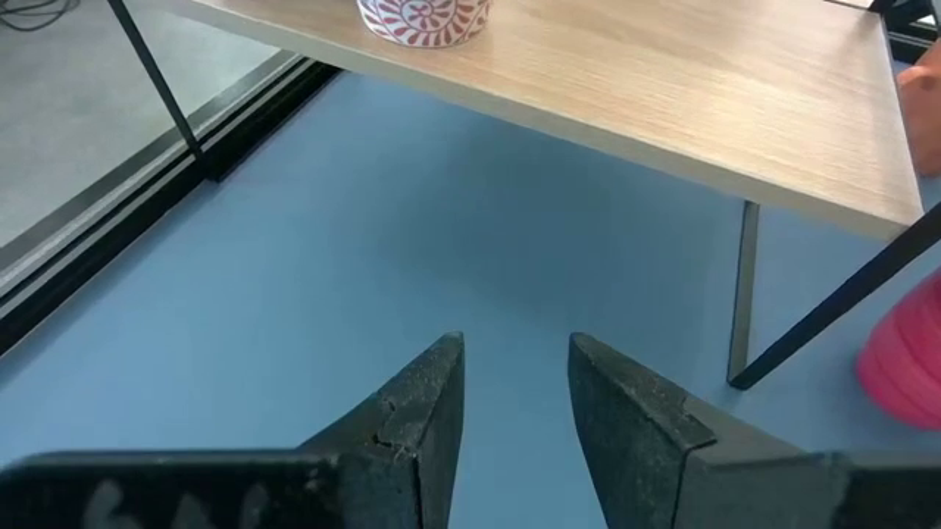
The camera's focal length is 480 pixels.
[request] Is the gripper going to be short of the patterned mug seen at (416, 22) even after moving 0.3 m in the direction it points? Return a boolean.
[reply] False
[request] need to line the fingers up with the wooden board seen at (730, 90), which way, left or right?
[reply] Right.
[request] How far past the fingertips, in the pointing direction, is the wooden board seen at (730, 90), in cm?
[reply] ~14 cm.
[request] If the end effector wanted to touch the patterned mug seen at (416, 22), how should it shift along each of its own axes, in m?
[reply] Left by 0.04 m / up by 0.09 m / forward by 0.14 m.
